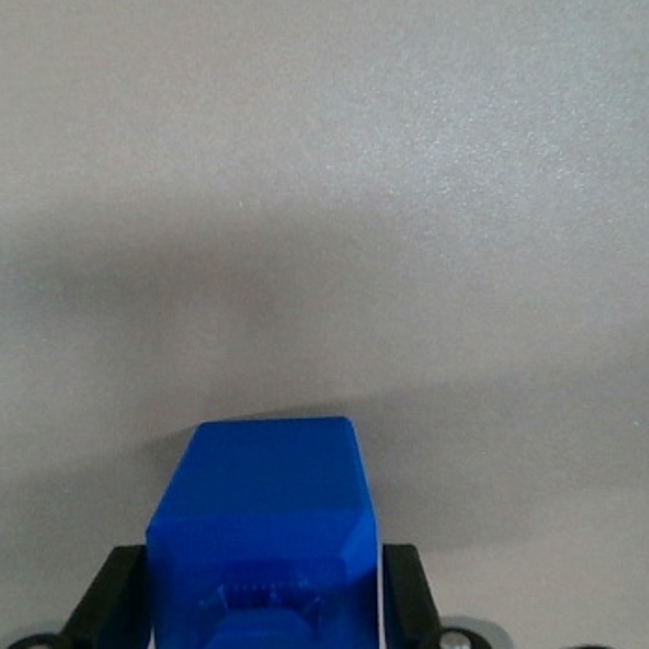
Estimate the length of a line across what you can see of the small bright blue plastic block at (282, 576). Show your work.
Physical span: about 4.4 cm
Edge pixels: (150, 581), (375, 573)
Apparent span = sqrt((375 - 150)^2 + (581 - 573)^2) = 225 px
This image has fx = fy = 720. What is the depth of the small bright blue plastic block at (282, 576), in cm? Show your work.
Distance from the camera = focal length * physical span / apparent span = 720 * 4.4 / 225 = 14.1 cm
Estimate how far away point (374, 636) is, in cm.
14.3
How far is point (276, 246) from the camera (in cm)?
20.4
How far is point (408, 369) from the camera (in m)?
0.208
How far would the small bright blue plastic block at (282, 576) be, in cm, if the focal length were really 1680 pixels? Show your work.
Distance from the camera = focal length * physical span / apparent span = 1680 * 4.4 / 225 = 32.9 cm
